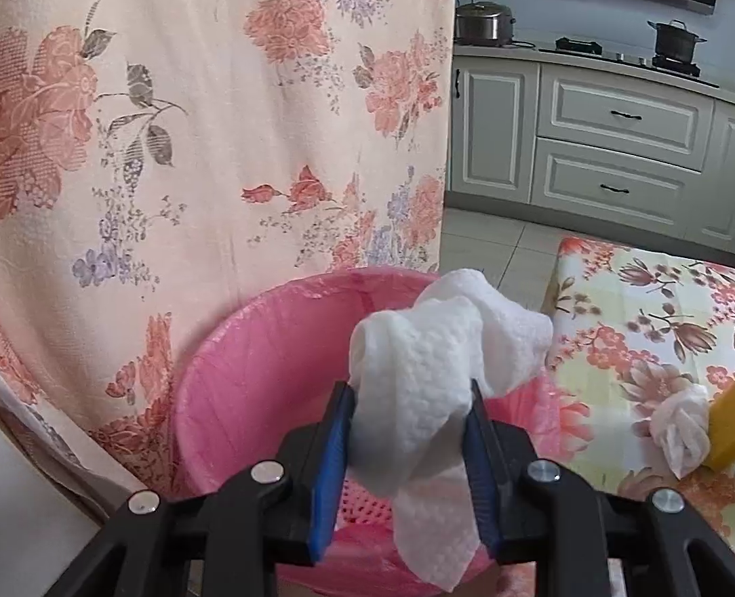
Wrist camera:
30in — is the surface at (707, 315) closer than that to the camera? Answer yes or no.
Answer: yes
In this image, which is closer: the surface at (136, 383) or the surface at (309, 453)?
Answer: surface at (309, 453)
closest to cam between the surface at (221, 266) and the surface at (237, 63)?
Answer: surface at (237, 63)
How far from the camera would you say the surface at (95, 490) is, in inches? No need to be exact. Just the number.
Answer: 8
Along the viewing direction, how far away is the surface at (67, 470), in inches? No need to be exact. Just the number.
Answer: 8
